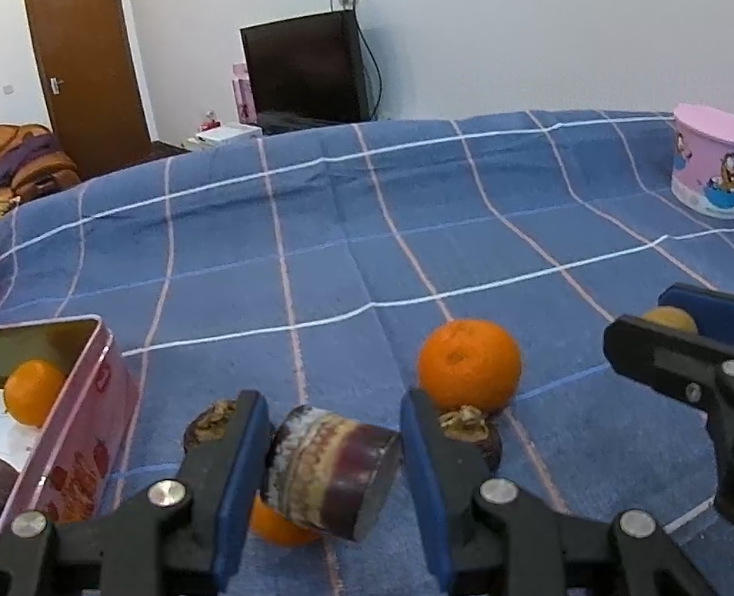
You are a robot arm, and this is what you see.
So how far away from us is the spot at pixel (545, 28) in this picture? Answer: 104.9 centimeters, roughly.
So how far away from us is the spot at pixel (214, 52) in this picture? Answer: 245.3 centimeters, roughly.
So how far away from us is the spot at pixel (595, 200) in this picture? Answer: 38.2 centimeters, roughly.
So how far away from us is the spot at pixel (474, 14) in this picture? Answer: 118.5 centimeters, roughly.
